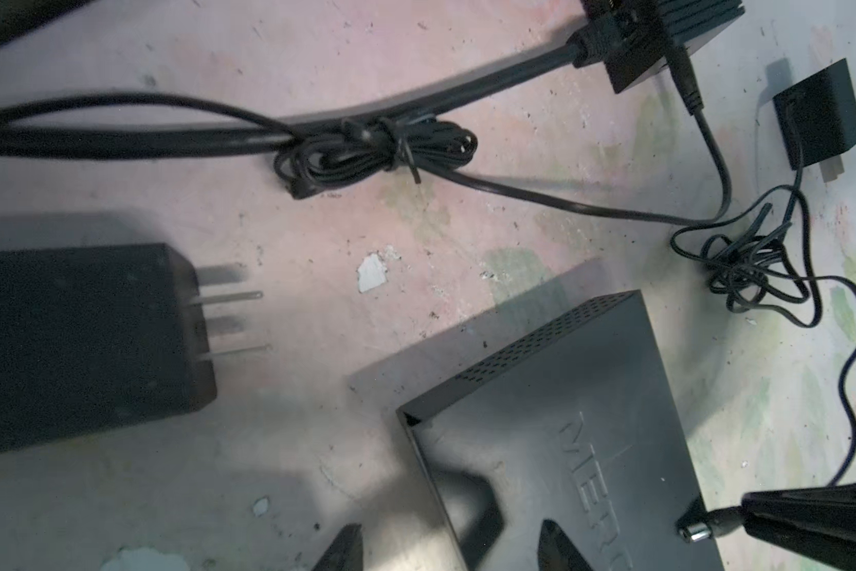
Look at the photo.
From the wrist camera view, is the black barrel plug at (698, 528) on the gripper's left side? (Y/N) N
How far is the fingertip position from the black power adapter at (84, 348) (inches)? 3.6 in
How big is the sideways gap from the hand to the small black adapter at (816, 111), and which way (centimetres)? 23.3 cm to the right
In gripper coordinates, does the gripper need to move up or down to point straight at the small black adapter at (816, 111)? up
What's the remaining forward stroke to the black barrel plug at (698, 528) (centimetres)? 3.2 cm
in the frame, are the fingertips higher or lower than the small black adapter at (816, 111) lower
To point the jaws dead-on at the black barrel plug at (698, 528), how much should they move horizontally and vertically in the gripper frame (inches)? 4.1 in to the right, then 1.7 in down
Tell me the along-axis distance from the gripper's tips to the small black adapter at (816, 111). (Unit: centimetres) 18.8 cm
